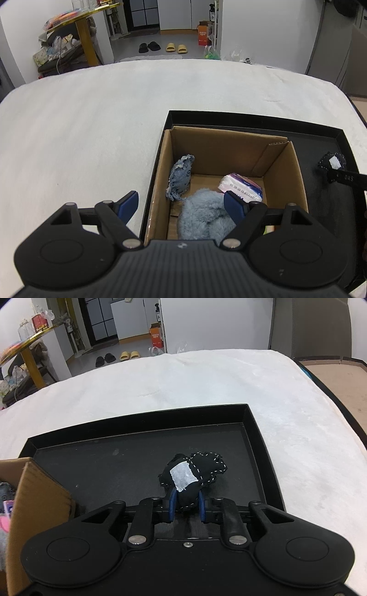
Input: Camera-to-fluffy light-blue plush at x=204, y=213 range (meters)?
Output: 0.164
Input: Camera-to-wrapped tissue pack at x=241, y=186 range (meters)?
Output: 0.177
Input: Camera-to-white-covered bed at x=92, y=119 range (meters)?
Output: 0.372
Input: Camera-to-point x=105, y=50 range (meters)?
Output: 1.358
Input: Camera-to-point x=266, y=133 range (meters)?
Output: 0.307
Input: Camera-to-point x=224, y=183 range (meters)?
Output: 0.184
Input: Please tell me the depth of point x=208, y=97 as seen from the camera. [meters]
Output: 0.398
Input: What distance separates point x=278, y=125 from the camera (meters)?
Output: 0.297
